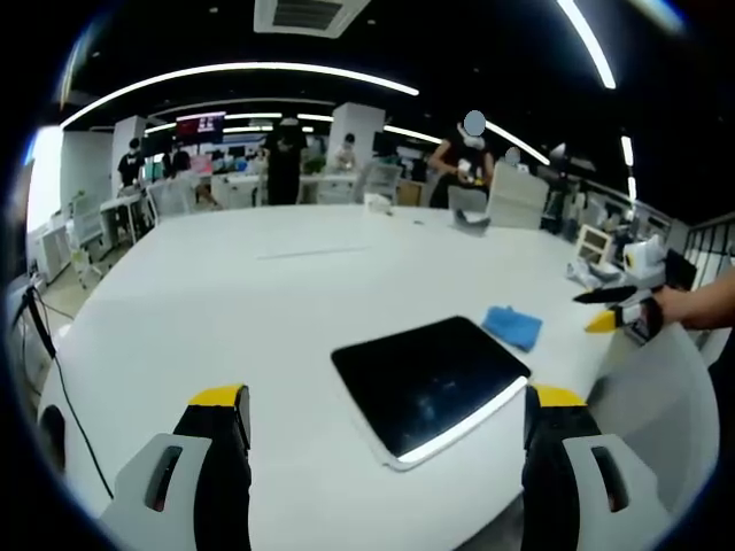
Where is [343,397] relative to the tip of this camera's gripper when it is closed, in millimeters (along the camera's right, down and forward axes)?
(-34, 70, 102)

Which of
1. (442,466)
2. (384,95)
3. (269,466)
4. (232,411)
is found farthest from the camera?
(384,95)

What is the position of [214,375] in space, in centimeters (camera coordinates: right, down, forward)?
(-18.5, 10.8, 21.2)

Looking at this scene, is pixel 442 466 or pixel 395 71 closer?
pixel 442 466

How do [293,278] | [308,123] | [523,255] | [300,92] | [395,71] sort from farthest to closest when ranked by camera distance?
[308,123]
[300,92]
[395,71]
[523,255]
[293,278]

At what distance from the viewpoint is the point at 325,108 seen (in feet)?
14.702

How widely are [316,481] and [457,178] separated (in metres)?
1.752

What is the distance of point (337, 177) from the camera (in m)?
2.826

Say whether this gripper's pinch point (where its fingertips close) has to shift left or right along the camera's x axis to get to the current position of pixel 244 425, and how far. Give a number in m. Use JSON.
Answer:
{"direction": "left", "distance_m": 0.052}

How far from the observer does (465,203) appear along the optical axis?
62.55 inches

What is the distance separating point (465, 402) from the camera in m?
0.227

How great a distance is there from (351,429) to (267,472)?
0.090m

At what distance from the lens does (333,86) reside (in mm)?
3918

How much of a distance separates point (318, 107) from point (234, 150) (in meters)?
2.104

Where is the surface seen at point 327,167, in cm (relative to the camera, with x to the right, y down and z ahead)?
(-77.8, -169.7, 335.3)

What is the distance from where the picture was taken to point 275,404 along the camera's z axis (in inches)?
7.96

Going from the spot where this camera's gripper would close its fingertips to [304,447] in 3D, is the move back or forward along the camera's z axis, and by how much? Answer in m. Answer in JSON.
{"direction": "forward", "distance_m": 0.044}

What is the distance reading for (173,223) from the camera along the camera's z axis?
708mm

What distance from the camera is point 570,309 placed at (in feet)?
1.509

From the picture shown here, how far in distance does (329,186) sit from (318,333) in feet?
9.199

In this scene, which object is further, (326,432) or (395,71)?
(395,71)

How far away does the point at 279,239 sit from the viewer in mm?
627

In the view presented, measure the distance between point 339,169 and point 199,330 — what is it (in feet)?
12.520

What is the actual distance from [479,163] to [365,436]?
1.782m

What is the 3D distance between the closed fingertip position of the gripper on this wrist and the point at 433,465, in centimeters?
12.9

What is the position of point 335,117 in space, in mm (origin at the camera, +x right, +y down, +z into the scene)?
(-980, -3641, 4560)

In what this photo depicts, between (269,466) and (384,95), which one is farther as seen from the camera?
(384,95)
